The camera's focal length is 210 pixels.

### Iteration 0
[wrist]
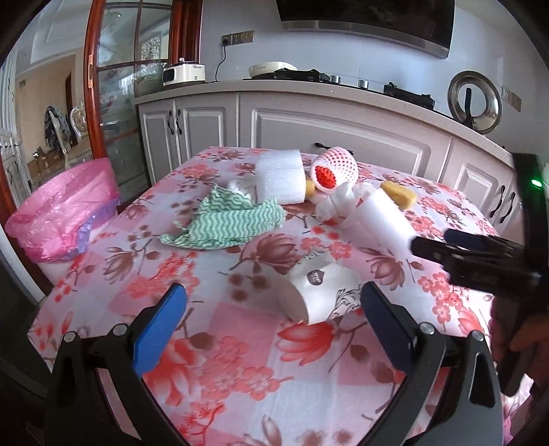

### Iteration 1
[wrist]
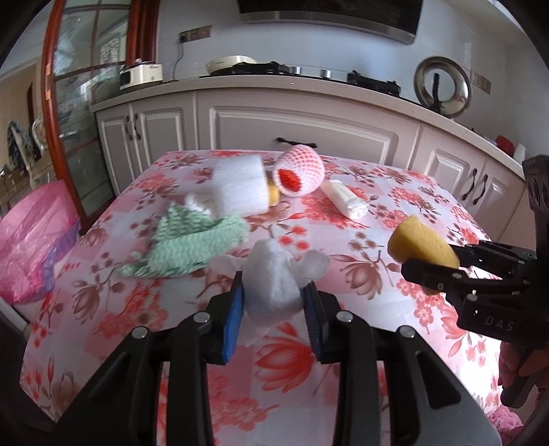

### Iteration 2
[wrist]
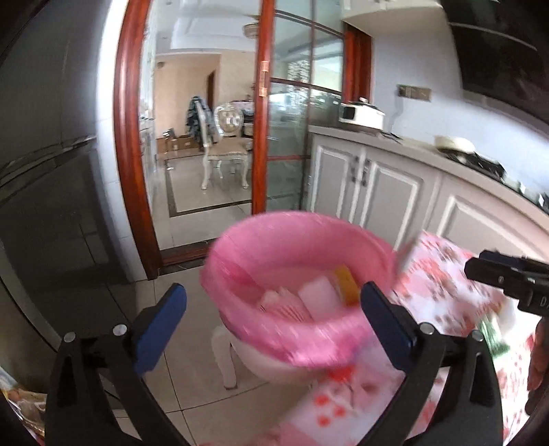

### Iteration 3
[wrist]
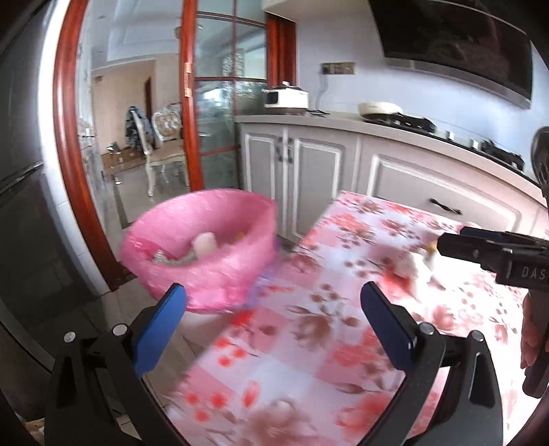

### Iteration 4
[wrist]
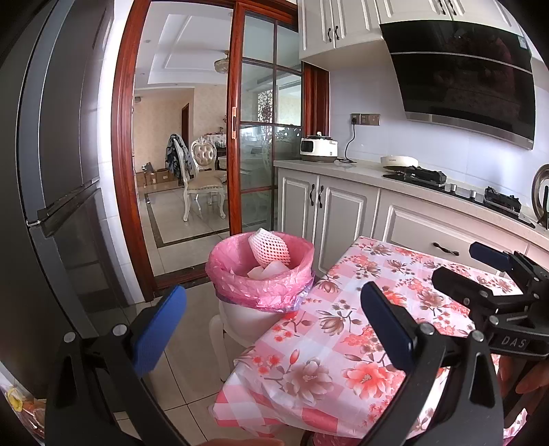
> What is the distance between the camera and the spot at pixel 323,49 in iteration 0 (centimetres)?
Approximately 84.6 cm.
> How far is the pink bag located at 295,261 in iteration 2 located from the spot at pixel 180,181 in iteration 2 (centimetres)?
About 273.0 cm.
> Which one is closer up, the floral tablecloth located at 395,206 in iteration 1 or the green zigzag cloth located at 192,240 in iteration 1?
The green zigzag cloth is in front.
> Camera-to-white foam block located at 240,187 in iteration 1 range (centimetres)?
Around 22.5 cm.
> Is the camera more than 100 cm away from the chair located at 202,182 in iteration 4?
yes
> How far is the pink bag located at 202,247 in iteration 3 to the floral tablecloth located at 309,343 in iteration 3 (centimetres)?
~23.4 cm
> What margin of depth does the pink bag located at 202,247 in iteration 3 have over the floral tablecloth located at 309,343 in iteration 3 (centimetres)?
The gap is 13.9 cm.
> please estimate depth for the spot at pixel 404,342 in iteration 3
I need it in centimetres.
The spot at pixel 404,342 in iteration 3 sits about 6.2 cm away.
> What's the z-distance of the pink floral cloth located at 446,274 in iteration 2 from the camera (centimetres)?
About 32.3 cm from the camera.
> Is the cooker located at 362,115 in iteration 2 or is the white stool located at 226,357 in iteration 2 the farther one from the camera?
The cooker is further away.
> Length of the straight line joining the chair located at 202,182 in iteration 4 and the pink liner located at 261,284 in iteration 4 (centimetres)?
Roughly 257.5 cm in a straight line.
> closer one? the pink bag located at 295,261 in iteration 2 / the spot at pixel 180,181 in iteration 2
The pink bag located at 295,261 in iteration 2 is closest.
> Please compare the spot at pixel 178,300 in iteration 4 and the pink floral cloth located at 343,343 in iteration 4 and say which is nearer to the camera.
It's the spot at pixel 178,300 in iteration 4.
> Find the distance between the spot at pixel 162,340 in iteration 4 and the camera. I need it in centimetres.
Close to 7.6 cm.
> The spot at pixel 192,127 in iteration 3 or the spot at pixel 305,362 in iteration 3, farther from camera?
The spot at pixel 192,127 in iteration 3 is more distant.
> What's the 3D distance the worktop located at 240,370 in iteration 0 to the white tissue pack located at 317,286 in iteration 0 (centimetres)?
Looks like 8.9 cm.
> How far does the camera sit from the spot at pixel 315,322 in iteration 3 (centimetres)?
23.6 cm.
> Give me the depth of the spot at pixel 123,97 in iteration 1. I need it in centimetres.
It's roughly 63.6 cm from the lens.
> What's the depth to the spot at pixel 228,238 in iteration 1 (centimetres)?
Maybe 22.2 cm.
